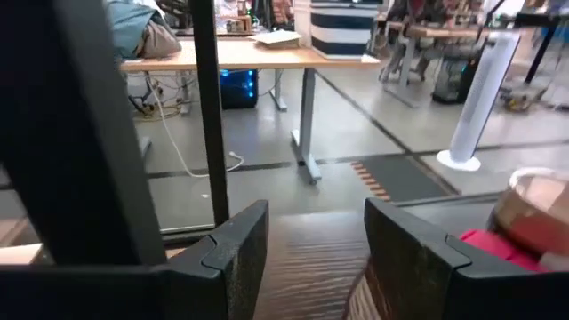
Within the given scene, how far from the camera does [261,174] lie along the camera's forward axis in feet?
6.702

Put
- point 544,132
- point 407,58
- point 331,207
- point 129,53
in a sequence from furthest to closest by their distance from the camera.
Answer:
point 407,58, point 544,132, point 331,207, point 129,53

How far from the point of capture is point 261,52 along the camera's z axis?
5.783 feet

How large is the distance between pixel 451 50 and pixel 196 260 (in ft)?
12.835

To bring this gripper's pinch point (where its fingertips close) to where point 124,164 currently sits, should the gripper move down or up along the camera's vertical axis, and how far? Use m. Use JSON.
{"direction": "up", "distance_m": 0.019}

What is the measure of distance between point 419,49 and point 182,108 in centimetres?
288.3

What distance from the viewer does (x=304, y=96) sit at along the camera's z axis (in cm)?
197.3

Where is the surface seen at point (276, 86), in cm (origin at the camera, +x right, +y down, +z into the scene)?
(-11.0, -88.7, 337.2)

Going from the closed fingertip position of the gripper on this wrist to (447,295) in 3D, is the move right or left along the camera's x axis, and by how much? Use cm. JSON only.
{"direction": "right", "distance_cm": 2.3}

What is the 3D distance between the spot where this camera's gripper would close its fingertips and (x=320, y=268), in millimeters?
175

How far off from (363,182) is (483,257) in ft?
6.555

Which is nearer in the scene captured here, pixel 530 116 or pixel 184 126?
pixel 184 126

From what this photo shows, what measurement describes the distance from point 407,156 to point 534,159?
105.6 centimetres

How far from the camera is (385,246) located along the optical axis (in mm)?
86

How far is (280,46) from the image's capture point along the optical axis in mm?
1825

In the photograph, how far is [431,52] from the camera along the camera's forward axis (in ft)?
11.145

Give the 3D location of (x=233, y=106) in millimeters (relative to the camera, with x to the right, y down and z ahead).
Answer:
(-567, -602, 3087)

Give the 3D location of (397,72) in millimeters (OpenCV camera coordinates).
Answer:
(1545, -1247, 3972)

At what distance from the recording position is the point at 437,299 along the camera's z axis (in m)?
0.061

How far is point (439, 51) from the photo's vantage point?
10.964ft

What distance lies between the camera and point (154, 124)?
106.13 inches

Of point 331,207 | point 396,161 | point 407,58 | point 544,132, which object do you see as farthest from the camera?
point 407,58

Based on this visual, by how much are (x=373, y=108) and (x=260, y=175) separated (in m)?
1.808

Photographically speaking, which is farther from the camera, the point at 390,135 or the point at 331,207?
the point at 390,135

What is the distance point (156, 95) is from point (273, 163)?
1.577 metres

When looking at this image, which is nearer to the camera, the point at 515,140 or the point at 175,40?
the point at 175,40

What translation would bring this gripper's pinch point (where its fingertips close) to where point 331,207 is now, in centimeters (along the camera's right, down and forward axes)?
(26.4, 25.6, 165.1)
